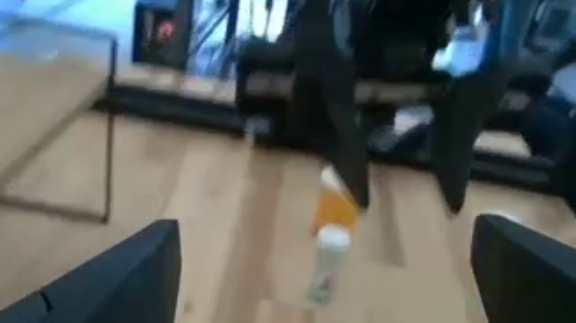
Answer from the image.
What's the distance from my viewpoint to the spot at (252, 225)? Answer in cm. Format: JSON
=> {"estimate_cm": 57.1}
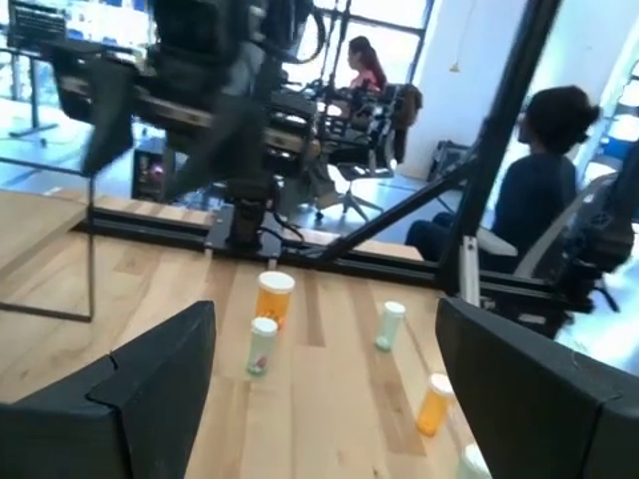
What's the distance from my viewpoint to the spot at (246, 399)? Answer in cm. Format: JSON
=> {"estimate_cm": 43.5}
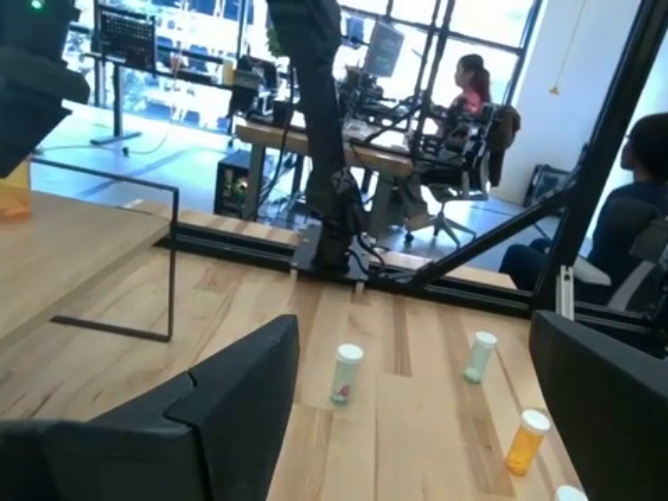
What's the distance from my viewpoint to the spot at (320, 185)? Answer in cm. Format: JSON
=> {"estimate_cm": 67.7}
